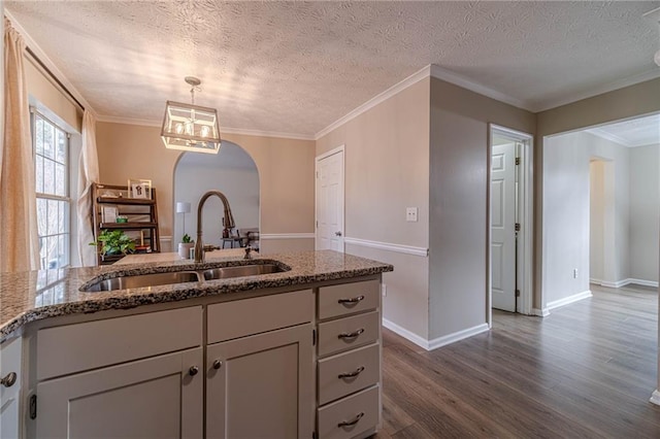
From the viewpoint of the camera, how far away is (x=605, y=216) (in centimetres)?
467

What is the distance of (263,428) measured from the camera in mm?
1197

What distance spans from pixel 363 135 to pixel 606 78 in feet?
7.69

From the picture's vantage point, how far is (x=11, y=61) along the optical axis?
1795mm

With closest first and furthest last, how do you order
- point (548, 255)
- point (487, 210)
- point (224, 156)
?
point (487, 210)
point (548, 255)
point (224, 156)

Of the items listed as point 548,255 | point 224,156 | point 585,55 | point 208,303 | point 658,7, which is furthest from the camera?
point 224,156

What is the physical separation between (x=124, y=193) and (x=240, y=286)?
359 cm

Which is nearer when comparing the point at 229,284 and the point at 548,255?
the point at 229,284

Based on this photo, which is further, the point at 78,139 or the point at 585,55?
the point at 78,139

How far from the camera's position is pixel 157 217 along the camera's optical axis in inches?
152

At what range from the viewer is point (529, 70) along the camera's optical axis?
2.49 m

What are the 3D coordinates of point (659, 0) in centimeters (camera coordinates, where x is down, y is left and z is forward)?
(-131, -196, 166)

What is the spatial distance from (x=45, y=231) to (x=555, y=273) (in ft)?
18.8

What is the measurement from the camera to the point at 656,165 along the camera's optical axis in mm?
4566

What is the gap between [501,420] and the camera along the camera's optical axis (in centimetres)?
165

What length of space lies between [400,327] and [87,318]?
8.49 ft

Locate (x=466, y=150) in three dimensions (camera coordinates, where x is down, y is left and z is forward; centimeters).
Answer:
(-68, -135, 274)

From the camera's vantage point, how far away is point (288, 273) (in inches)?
50.9

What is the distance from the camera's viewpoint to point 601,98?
2.80 metres

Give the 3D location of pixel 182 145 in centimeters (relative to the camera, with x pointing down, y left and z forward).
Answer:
(-66, 133, 250)

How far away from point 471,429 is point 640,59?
10.3ft

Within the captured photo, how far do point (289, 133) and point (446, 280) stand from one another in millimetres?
3246
